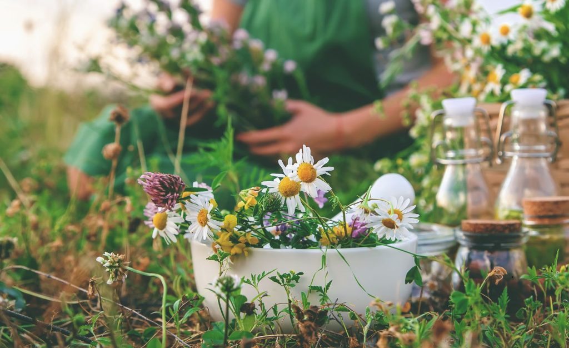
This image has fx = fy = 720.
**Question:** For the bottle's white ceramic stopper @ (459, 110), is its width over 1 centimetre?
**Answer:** Yes

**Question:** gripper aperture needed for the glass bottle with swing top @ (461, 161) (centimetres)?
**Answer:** ~5.0 centimetres

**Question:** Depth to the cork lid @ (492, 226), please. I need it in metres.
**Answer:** ~0.517 metres

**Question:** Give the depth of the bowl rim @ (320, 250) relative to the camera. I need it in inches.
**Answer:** ~17.9 inches

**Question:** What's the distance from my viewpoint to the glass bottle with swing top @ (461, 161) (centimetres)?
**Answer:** ~62.0 centimetres

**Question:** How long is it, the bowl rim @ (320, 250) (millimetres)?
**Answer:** ~147 millimetres

